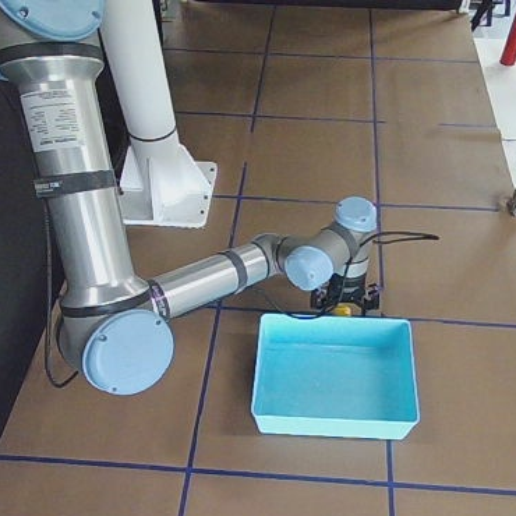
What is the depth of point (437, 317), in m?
1.241
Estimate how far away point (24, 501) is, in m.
0.988
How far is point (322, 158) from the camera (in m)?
1.586
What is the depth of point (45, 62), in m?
0.555
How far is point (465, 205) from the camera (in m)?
1.466
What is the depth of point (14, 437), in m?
1.062
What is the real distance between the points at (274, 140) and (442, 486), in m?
1.154
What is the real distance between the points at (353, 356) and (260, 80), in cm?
119.1
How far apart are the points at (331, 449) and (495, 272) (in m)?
0.653
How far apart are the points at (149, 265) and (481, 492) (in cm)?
93.9
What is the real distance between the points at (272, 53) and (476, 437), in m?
1.612
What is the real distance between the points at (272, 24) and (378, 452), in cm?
180.5
